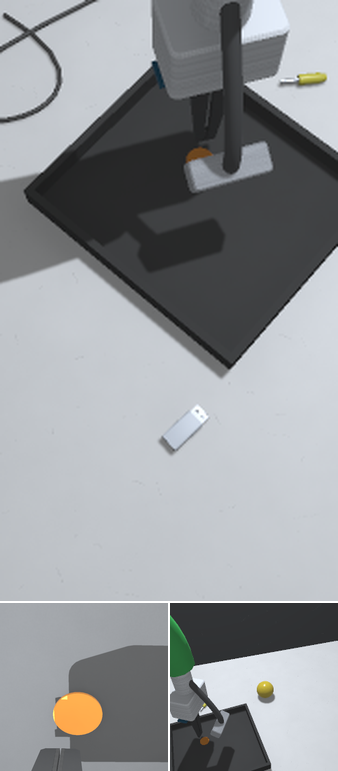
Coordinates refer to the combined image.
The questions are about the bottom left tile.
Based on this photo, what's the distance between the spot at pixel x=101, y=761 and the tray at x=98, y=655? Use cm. About 6.6 centimetres
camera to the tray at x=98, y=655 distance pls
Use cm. About 9.0 centimetres
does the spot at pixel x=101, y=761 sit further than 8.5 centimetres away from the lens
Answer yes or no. Yes
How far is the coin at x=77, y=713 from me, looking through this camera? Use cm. About 10.1 centimetres
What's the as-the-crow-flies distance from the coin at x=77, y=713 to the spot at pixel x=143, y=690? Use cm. About 3.5 centimetres
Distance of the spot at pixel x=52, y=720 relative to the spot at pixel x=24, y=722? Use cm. About 1.5 centimetres
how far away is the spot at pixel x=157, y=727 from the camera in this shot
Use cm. About 10.8 centimetres
